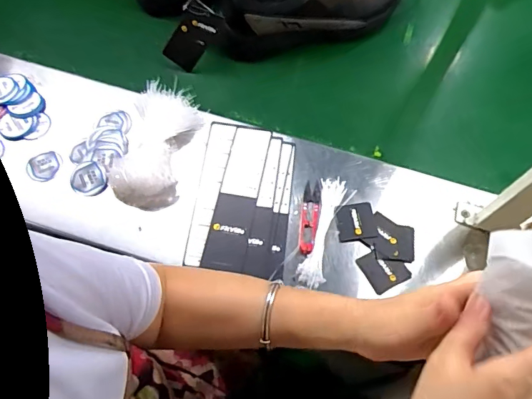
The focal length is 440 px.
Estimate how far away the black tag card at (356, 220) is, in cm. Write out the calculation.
Opposite edges: (336, 226), (374, 220)
Physical size ≈ 5.0 cm
Size in pixels = √((374 - 336)² + (226 - 220)²) = 38 px
Distance from the camera = focal length · physical size / size in pixels = 440 · 5.0 / 38 = 57.9 cm
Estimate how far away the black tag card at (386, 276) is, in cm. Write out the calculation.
Opposite edges: (371, 251), (394, 286)
Physical size ≈ 5.3 cm
Size in pixels = √((394 - 371)² + (286 - 251)²) = 42 px
Distance from the camera = focal length · physical size / size in pixels = 440 · 5.3 / 42 = 55.5 cm
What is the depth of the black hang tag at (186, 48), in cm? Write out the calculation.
Opposite edges: (203, 21), (174, 63)
Physical size ≈ 7.8 cm
Size in pixels = √((203 - 174)² + (63 - 21)²) = 51 px
Distance from the camera = focal length · physical size / size in pixels = 440 · 7.8 / 51 = 67.3 cm
